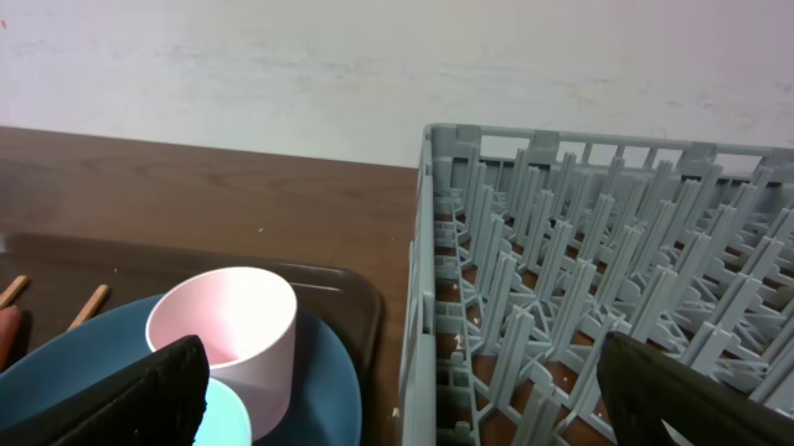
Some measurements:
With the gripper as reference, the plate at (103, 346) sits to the left.
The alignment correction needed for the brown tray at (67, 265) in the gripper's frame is 12.0 in to the left and 4.7 in down.
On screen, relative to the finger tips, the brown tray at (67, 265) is higher.
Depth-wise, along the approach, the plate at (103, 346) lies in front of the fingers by 4.8 in.
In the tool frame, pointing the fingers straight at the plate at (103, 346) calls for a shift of 7.2 in to the left and 4.1 in down.
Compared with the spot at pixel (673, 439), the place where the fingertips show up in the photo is higher.
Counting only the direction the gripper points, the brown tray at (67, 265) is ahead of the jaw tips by 9.7 in.
